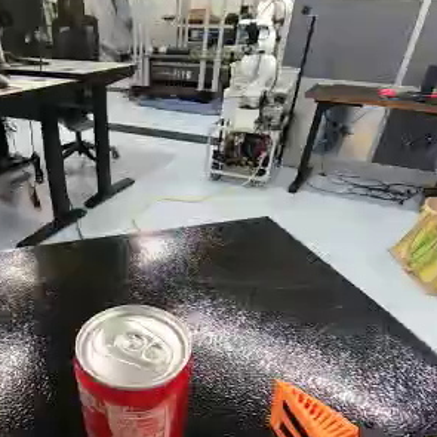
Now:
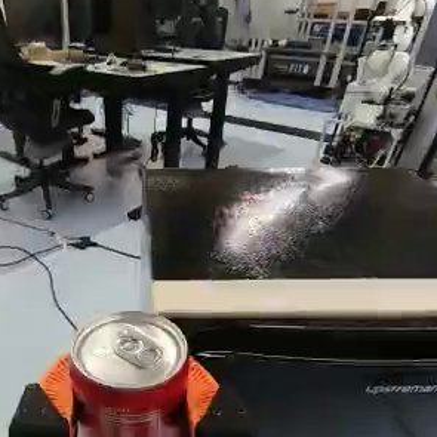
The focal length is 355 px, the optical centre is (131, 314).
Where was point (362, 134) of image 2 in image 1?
[244, 137]
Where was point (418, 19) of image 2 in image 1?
[279, 22]
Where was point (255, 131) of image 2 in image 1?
[147, 138]
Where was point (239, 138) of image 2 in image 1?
[132, 147]
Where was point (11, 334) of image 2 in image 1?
out of view
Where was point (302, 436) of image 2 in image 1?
out of view
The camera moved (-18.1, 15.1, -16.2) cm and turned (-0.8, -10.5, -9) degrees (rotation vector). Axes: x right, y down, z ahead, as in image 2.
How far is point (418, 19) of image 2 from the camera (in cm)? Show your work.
In image 1: (279, 22)
Lens distortion: too large to triangulate
Depth by eye ≈ 226.3 cm
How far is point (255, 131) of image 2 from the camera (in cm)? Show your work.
In image 1: (147, 138)
Lens distortion: small
With the camera's turn undone = (147, 138) rotated by (0.8, 10.5, 9) degrees = (243, 136)
Shift in x = 243 - 255 = -12 px
Pixels from centre = 243 - 131 = 112 px
Depth = (focal length * move right - pixels from centre * move ahead) / shift = (355 * (-18.1) - 112 * (-16.2)) / (-12) = (-6425.5 - (-1814.4)) / (-12) = -4611.1 / (-12) = 384.3 cm
